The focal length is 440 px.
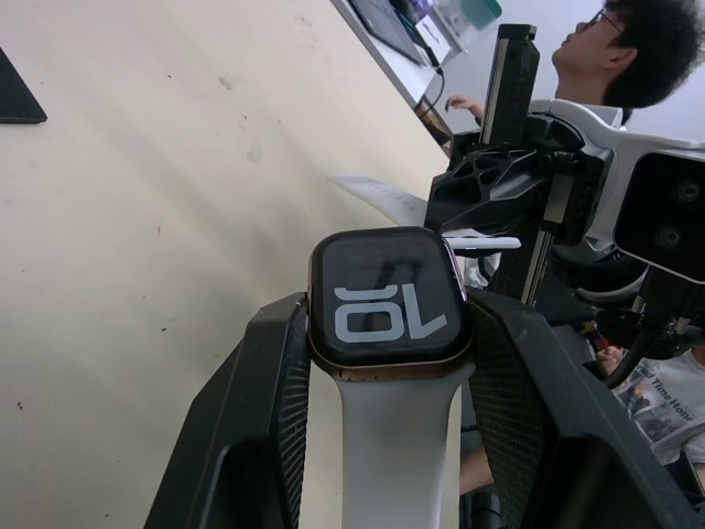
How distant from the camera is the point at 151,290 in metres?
0.16

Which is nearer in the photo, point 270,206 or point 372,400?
point 372,400

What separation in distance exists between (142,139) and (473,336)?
0.576 ft

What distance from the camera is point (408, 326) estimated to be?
8.8cm

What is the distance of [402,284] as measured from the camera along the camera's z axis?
0.10 meters

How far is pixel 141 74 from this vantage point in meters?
0.22

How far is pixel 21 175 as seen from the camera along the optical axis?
14.6cm

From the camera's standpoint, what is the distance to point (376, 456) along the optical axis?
0.09m

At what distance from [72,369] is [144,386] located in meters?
0.02

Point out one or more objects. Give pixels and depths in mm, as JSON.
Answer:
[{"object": "person", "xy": [629, 43], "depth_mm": 853}]

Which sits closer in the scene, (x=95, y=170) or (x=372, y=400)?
(x=372, y=400)

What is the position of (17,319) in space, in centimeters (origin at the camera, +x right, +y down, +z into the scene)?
(-9.6, 1.5, 12.3)

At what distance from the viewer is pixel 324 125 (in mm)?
359

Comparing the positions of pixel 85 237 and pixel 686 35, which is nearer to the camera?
pixel 85 237

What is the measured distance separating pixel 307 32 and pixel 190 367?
0.41 metres

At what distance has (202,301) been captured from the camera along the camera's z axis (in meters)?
0.18

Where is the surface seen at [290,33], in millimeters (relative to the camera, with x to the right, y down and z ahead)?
(-58, -220, 410)

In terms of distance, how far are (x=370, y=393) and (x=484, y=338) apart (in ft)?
0.08
